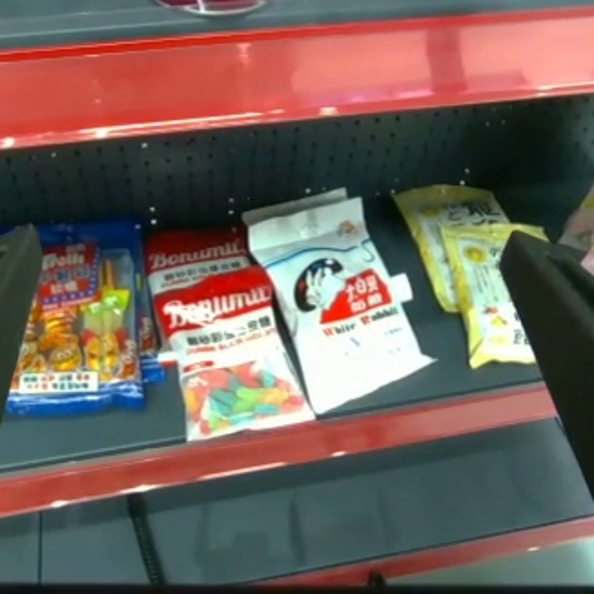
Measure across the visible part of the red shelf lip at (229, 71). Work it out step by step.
Actual size: about 3.8 cm
Endpoints: (226, 33), (234, 124)
Size in pixels = sqrt((234 - 226)^2 + (124 - 33)^2) = 91 px
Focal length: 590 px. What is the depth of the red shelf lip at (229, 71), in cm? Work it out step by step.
Distance from the camera = focal length * actual size / size in pixels = 590 * 3.8 / 91 = 24.6 cm
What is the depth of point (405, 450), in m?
0.956
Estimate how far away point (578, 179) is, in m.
0.813
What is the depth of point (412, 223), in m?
0.740
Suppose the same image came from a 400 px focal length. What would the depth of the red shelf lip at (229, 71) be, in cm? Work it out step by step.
Distance from the camera = focal length * actual size / size in pixels = 400 * 3.8 / 91 = 16.7 cm
